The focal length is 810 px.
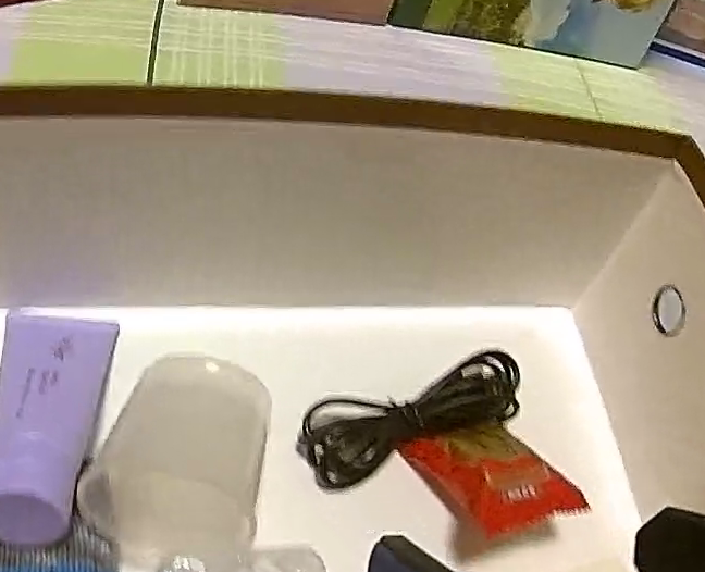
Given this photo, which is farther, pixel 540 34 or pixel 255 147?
pixel 540 34

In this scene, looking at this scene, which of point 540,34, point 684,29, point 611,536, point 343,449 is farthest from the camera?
point 684,29

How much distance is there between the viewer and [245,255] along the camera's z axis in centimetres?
30.6

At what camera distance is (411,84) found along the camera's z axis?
0.472m

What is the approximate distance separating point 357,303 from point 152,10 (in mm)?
231

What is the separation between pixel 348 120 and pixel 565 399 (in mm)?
170

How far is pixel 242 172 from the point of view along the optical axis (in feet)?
0.886

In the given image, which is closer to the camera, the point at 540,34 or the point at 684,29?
the point at 540,34

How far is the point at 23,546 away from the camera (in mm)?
223

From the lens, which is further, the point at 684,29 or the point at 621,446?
the point at 684,29

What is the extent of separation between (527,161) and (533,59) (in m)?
0.264

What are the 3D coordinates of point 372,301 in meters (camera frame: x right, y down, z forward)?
(0.009, 0.007, 0.349)

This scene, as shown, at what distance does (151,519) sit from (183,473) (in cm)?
2.1

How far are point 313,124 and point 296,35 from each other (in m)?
0.235

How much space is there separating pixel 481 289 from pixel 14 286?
0.198 metres

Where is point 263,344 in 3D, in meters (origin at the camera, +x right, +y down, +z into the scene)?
(-0.036, 0.023, 0.327)

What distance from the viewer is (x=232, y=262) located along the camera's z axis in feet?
1.010

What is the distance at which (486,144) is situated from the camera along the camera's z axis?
0.284 m

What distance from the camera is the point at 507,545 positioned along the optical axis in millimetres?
304

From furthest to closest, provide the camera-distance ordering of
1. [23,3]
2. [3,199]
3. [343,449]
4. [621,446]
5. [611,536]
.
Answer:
1. [23,3]
2. [621,446]
3. [611,536]
4. [343,449]
5. [3,199]

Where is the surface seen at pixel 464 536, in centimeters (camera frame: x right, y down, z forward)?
(4.6, 9.4, 30.0)

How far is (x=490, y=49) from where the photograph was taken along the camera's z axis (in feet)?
1.704

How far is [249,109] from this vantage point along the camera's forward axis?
0.251 meters
